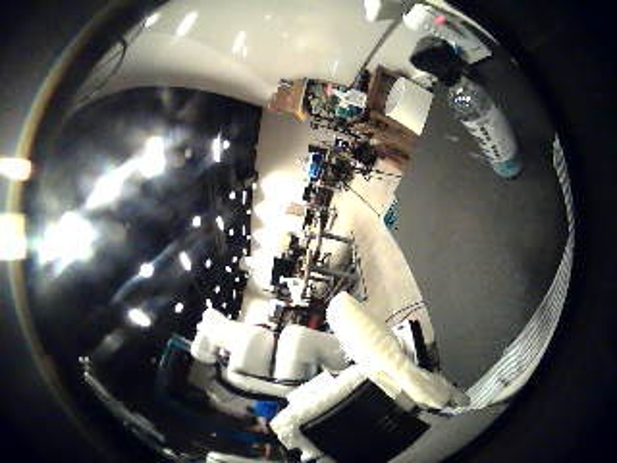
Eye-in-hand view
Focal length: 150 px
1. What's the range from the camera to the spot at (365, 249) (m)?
2.175 m
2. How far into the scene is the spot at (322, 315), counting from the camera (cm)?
223.9 cm
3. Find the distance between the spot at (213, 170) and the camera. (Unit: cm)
349.4 cm
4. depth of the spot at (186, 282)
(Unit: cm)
330.1 cm
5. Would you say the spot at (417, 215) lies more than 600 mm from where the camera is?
No
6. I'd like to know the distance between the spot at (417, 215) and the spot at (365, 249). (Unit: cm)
198.0 cm
